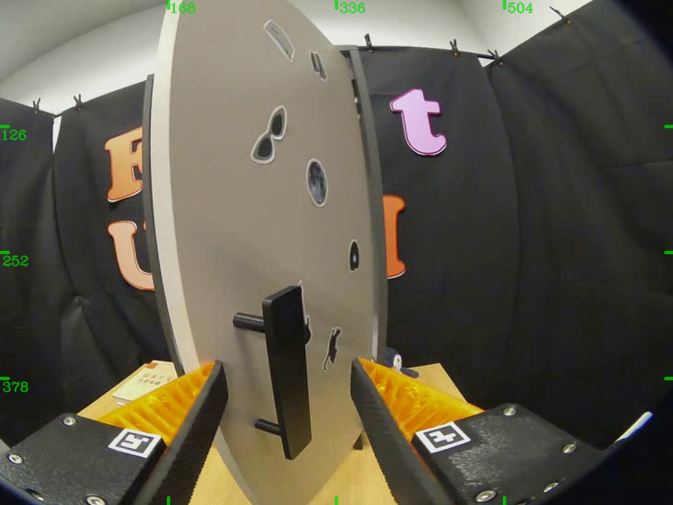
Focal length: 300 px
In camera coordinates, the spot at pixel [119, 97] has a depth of 81.0 centimetres.
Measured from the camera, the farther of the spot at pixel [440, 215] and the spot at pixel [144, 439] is the spot at pixel [440, 215].
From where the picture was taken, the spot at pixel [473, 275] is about 96.0 centimetres away.
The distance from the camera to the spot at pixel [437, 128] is 90.4 centimetres.
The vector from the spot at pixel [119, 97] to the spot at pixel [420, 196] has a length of 123.1 centimetres.
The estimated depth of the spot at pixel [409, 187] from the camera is 92.4 centimetres.
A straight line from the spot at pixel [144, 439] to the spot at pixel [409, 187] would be 96.0 centimetres long.
